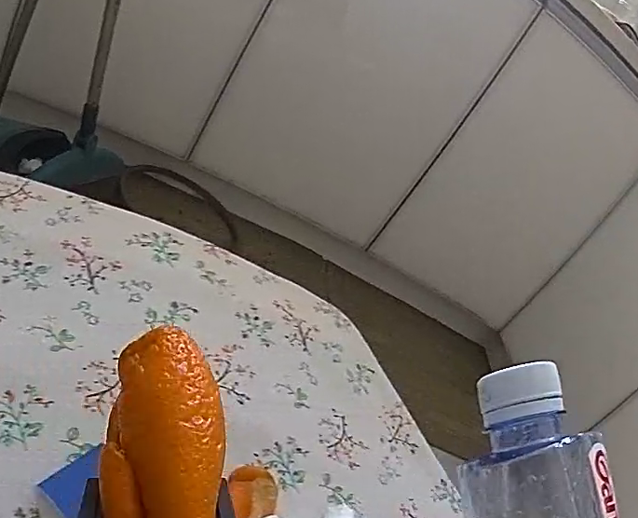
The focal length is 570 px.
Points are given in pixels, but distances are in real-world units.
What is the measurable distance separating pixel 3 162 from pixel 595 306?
1.10m

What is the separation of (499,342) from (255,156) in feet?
2.33

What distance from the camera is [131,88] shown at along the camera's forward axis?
962mm

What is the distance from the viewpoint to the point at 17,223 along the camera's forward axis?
1.399 ft

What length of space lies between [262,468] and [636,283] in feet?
3.03

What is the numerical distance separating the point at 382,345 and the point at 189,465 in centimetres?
104.7

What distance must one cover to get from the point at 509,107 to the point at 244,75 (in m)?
0.48

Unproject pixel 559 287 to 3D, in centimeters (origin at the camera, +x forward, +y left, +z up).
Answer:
(120.1, -53.9, -4.1)

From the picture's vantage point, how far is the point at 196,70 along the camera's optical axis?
3.128ft

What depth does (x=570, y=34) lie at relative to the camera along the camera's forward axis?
933 millimetres

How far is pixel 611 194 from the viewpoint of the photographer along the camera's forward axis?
3.652ft

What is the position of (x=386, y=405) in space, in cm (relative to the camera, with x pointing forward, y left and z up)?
(54.8, -6.9, -13.9)

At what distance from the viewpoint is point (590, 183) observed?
110.2 centimetres

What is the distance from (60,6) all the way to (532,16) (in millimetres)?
813

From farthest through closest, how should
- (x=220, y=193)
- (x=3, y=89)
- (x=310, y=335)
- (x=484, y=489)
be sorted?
(x=220, y=193)
(x=3, y=89)
(x=310, y=335)
(x=484, y=489)

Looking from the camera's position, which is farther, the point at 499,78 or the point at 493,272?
the point at 493,272

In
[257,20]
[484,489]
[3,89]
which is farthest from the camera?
[257,20]

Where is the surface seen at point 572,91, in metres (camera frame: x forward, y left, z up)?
(0.994, -0.497, 0.326)

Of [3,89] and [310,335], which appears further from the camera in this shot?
[3,89]

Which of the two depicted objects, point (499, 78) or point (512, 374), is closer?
point (512, 374)

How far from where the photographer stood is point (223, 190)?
1111mm

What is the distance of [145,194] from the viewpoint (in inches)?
40.41

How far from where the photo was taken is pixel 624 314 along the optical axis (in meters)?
1.00
